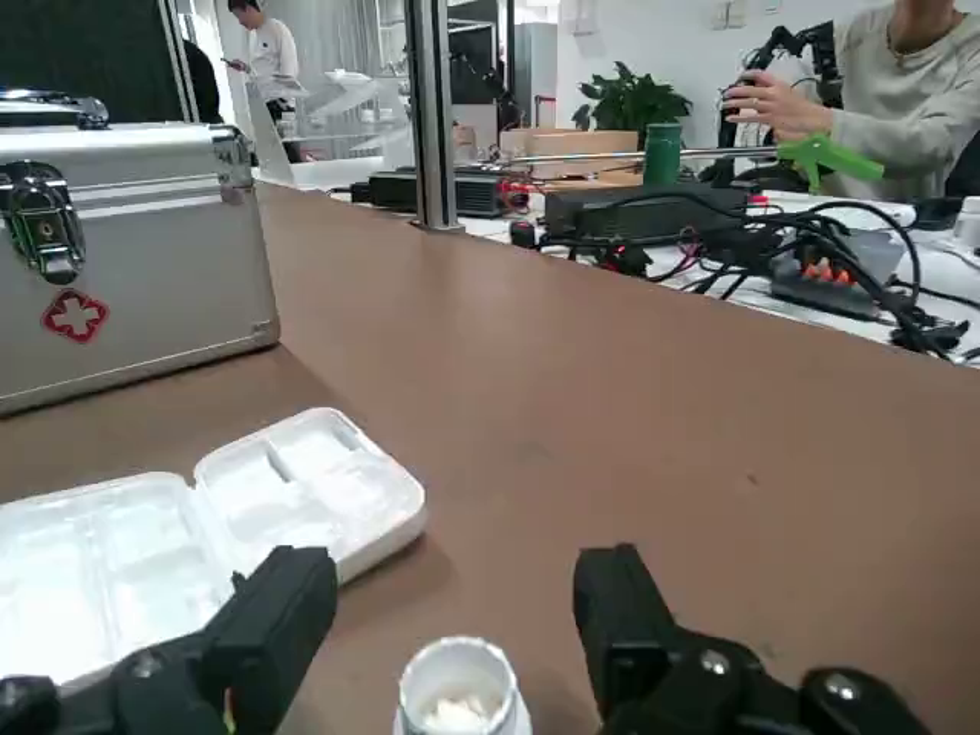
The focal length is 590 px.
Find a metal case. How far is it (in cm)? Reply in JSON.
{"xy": [133, 267], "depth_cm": 37.0}
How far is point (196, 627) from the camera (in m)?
0.197
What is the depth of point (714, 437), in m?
0.325
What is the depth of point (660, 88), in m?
3.585
